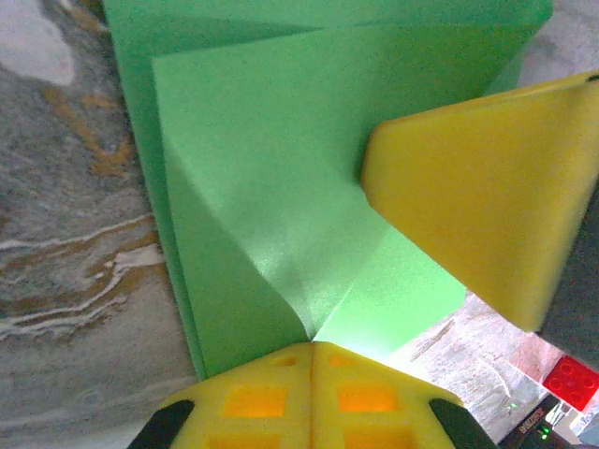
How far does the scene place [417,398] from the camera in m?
0.063

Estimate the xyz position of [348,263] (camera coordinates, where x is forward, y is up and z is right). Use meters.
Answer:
(0.087, -0.009, 0.010)

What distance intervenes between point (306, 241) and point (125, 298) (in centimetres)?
3.5

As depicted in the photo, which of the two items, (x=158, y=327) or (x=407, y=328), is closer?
(x=158, y=327)

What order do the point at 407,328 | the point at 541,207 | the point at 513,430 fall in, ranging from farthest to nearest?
the point at 513,430
the point at 407,328
the point at 541,207

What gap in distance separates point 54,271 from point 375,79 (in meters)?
0.061

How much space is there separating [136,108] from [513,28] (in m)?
0.088

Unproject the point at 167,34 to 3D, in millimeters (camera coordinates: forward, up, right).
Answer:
(46, 24, -17)

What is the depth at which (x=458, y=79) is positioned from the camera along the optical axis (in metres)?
0.082

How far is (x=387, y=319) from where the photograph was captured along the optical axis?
11.0cm

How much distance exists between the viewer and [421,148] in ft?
0.203

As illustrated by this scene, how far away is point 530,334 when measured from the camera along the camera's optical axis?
8.79 inches

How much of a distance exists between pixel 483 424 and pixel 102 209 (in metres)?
0.288

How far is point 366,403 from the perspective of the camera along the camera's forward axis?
71 mm

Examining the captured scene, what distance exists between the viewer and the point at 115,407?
0.065 meters

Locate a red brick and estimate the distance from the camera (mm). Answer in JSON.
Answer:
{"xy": [573, 381], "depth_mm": 309}

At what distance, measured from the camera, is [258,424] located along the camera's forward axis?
5.7 centimetres

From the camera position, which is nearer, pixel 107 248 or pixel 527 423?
pixel 107 248
